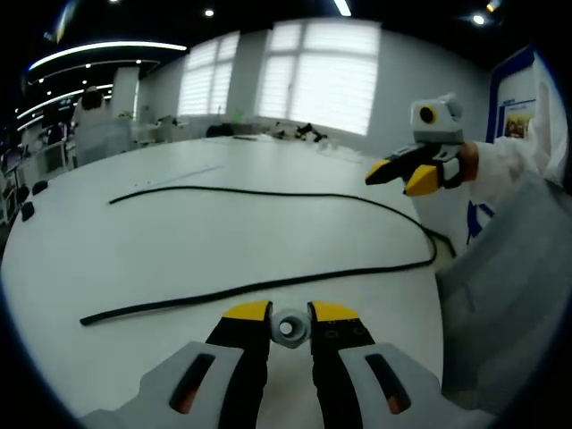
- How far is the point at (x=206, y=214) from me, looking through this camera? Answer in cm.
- 28.7 cm.
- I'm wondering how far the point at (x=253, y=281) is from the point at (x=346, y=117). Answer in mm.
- Just about 2390 mm.
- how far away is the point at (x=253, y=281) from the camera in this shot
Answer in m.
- 0.187 m or so.
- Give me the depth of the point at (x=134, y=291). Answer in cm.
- The camera is 13.1 cm from the point at (x=134, y=291).
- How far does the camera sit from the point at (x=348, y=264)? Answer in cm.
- Maybe 23.3 cm.
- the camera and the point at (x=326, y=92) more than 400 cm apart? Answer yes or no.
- No
